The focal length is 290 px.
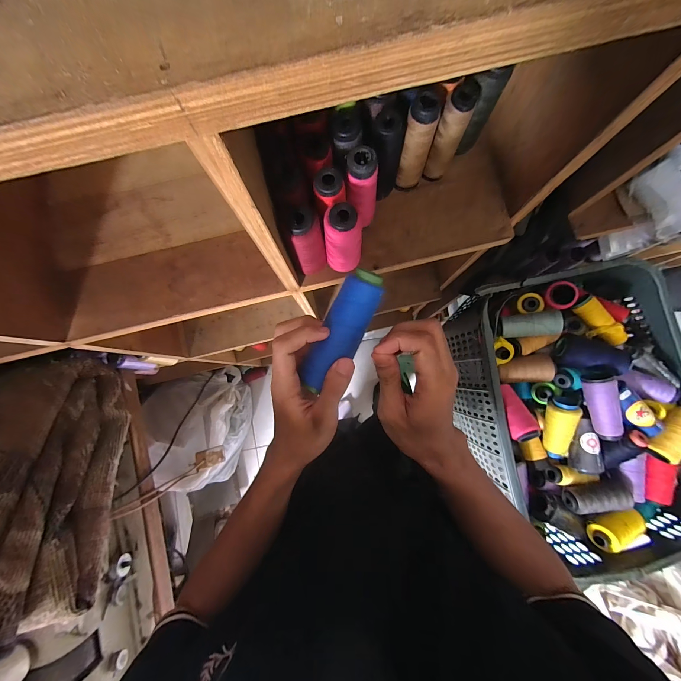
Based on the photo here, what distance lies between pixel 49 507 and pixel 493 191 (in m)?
0.787

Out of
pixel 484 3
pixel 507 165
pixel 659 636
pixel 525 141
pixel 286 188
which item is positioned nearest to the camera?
pixel 484 3

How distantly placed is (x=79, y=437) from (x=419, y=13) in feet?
2.150

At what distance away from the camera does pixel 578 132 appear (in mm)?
287

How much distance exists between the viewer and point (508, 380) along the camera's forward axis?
22.97 inches

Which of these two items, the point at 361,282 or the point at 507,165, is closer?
the point at 361,282

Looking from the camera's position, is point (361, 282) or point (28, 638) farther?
point (28, 638)

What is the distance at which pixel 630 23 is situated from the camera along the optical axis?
0.143 m

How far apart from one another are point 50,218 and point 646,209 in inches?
33.48

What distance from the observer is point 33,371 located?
47.0 centimetres

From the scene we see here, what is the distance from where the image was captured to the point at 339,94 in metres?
0.143

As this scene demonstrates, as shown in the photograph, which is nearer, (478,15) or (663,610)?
(478,15)

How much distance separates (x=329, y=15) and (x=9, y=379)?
2.153 ft

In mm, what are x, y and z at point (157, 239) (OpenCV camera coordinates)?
(-266, -146, 415)

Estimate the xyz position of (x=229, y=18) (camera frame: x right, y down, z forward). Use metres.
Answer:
(-0.049, -0.141, 0.125)

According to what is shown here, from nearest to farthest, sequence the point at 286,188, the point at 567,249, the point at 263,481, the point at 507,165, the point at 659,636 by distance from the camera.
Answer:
the point at 263,481
the point at 286,188
the point at 507,165
the point at 567,249
the point at 659,636

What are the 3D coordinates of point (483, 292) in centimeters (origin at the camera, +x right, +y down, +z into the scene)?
(27.6, -9.3, 55.5)

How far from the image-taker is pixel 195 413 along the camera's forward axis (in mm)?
1019

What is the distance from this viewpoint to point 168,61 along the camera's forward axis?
0.124 meters

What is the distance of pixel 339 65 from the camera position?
0.130 metres

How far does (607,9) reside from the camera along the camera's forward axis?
13.3 centimetres

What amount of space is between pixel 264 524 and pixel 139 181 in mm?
490

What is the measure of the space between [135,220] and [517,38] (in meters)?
0.471
